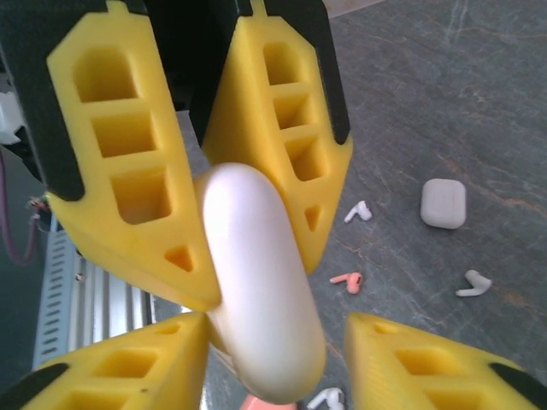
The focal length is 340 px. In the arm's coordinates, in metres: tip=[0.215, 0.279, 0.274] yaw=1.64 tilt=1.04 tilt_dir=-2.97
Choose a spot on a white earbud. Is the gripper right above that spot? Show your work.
White earbud: pixel (333, 396)
Where the gripper would land: (278, 327)
Offset right in the picture ~ 0.008 m
Offset up in the picture ~ -0.005 m
Picture right, in the arm's axes = (cos(yaw), sin(yaw)) = (cos(1.64), sin(1.64)) = (-0.069, 0.998)
Picture up, in the arm's axes = (-sin(yaw), cos(yaw)) = (-0.998, -0.069)
Move = offset right * picture right + offset up * picture up = 0.008 * (-0.069, 0.998) + (-0.005) * (-0.998, -0.069) = (0.004, 0.008) m
Goal = tip + move = (0.215, 0.279) + (0.004, 0.008) = (0.219, 0.287) m
Length of the move = sqrt(0.004**2 + 0.008**2) = 0.009 m
Lined up (within 0.02 m)? 0.009 < 0.02, so yes
